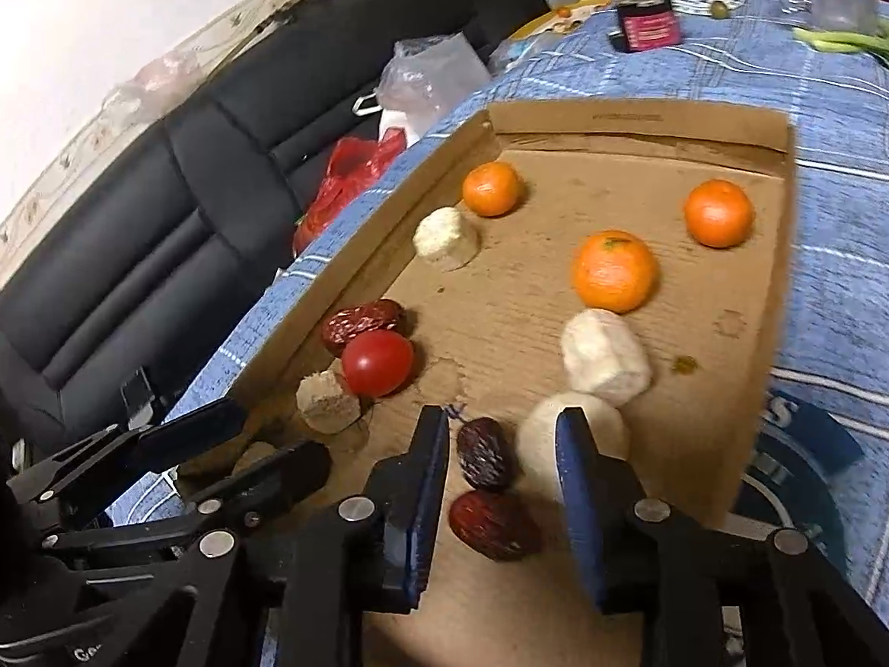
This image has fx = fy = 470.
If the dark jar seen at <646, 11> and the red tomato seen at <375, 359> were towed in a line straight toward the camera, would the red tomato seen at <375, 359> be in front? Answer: Yes.
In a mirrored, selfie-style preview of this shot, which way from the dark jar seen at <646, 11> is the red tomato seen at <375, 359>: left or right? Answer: Right.
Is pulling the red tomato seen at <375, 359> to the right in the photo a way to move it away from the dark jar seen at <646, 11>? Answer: No.
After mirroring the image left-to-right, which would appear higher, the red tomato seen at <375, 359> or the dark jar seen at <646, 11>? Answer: The dark jar.
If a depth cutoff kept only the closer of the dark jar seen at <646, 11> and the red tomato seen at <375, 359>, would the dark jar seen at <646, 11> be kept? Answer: No.
